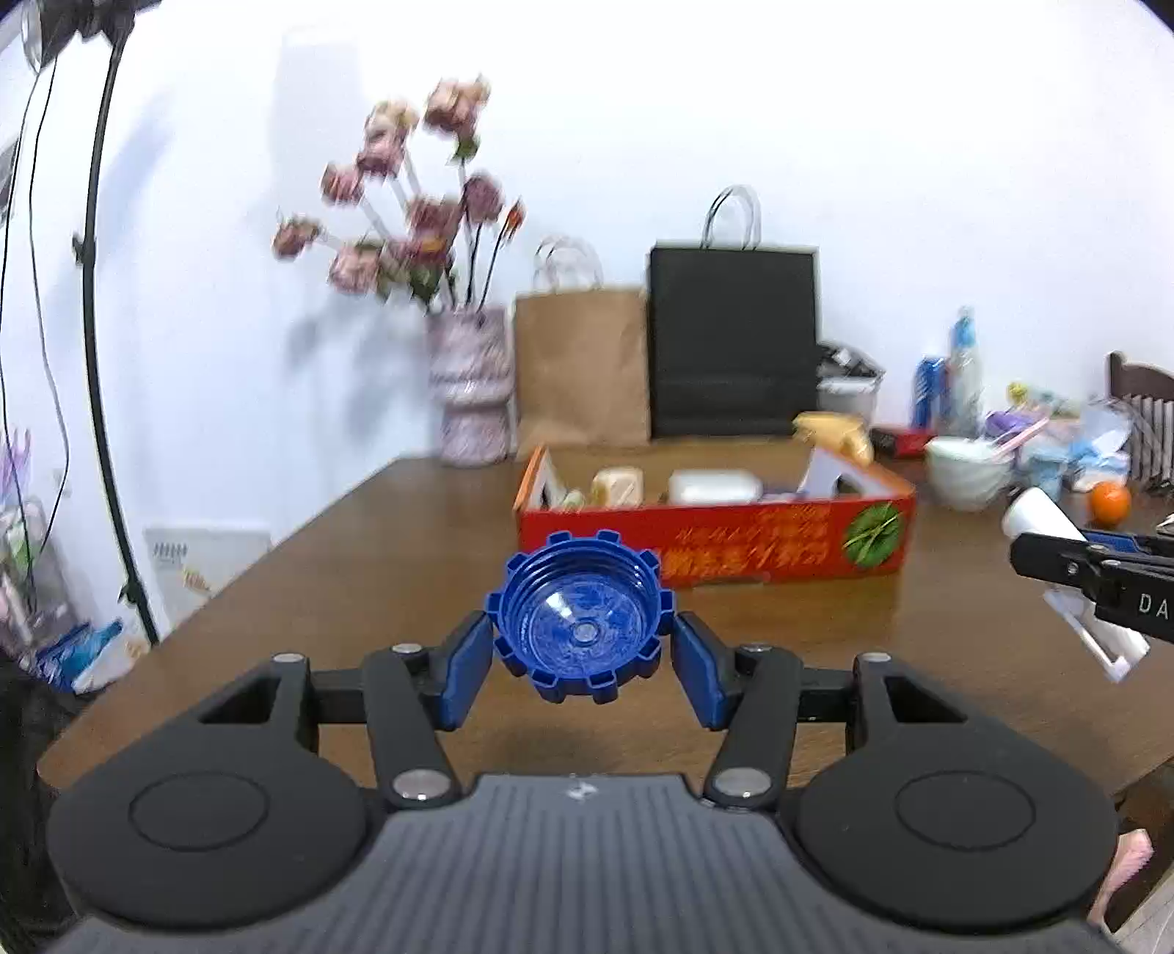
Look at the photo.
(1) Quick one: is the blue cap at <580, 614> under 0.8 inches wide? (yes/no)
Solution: no
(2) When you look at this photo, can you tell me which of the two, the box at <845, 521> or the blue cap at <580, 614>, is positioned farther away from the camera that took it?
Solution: the box
